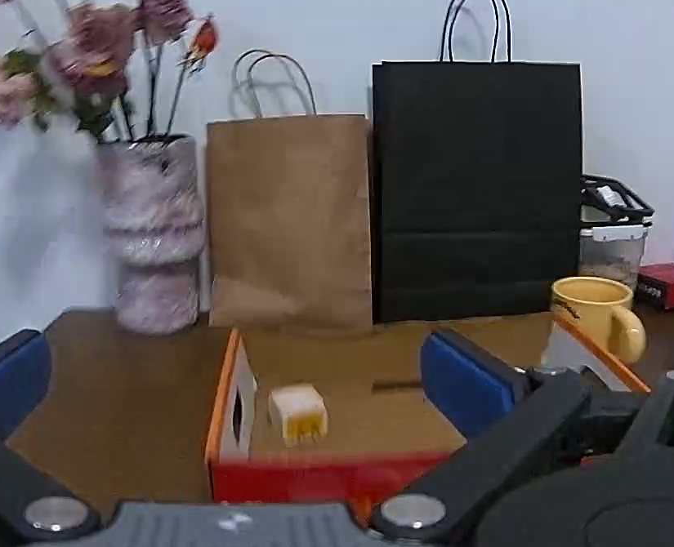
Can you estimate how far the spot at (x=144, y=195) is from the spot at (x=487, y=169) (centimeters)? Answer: approx. 40.0 centimeters
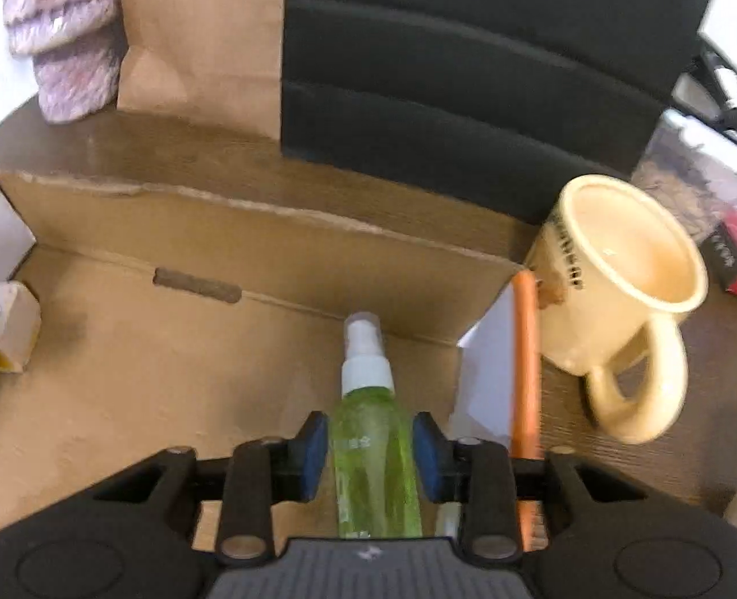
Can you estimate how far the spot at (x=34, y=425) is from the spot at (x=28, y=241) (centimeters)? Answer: approx. 13.7 centimeters
